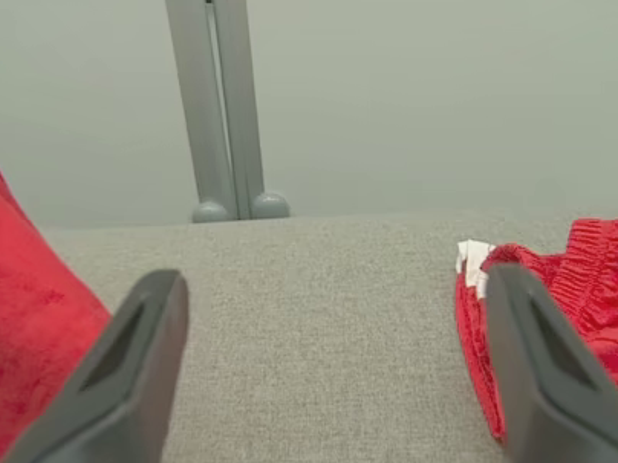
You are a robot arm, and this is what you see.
1. For the spot at <468, 324> and the spot at <531, 239>, which is farther from the camera?
The spot at <531, 239>.
2. Looking at this photo, would you say the spot at <236, 309> is nearer to the camera than the spot at <302, 80>?
Yep.
3. How far away does the spot at <139, 116> sit from the point where this was shot?
68.4 centimetres.
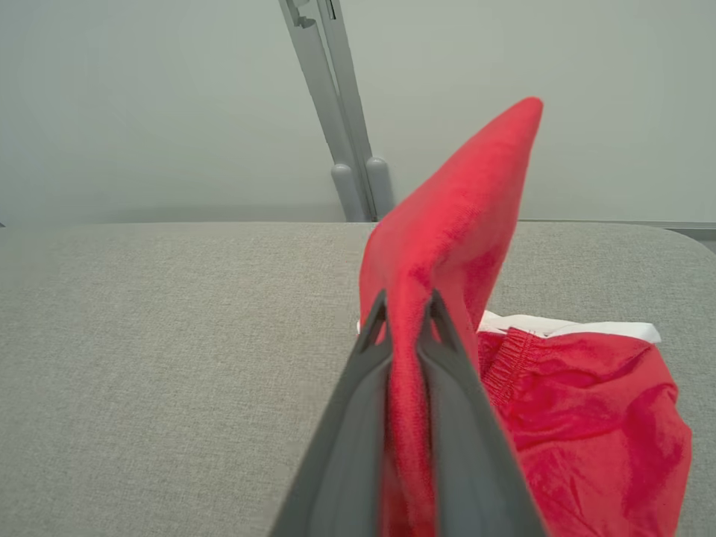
4. For the spot at <16, 241> and the spot at <698, 281>, which is farther from the camera?
The spot at <16, 241>.
5. Looking at this photo, would you say the spot at <92, 245> is nearer to the camera than the spot at <645, 424>?
Nope.
6. How far away does the spot at <266, 318> sit from the point where this was shot?
32.1 centimetres.
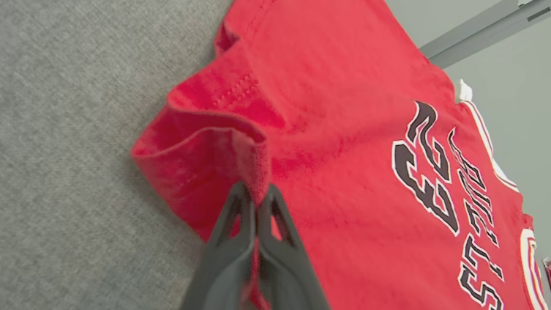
7. For the spot at <501, 65> and the spot at <456, 121>, which is farther from the camera?
The spot at <501, 65>.
8. Looking at this photo, would you say the spot at <467, 265> is nearer to the camera than the spot at <346, 194>?
Nope.
9. How far away does the spot at <124, 216> sit from the point where this was shot?
10.6 centimetres.
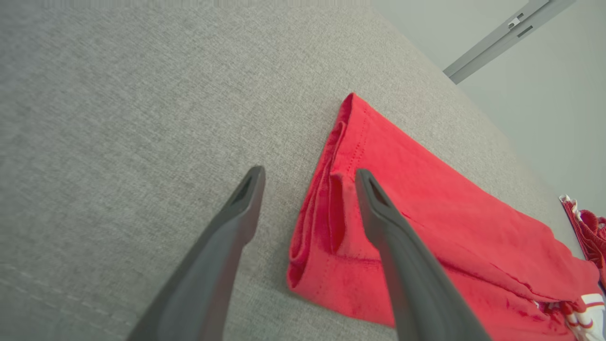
10. For the spot at <508, 82> and the spot at <458, 108>, which is farther from the camera?
The spot at <508, 82>.
11. Looking at this photo, would you say the spot at <560, 165> is nearer to the camera than the spot at <252, 98>?
Nope.
12. How far away does the spot at <65, 174> sit from the point where this was shot?
8.9 centimetres.
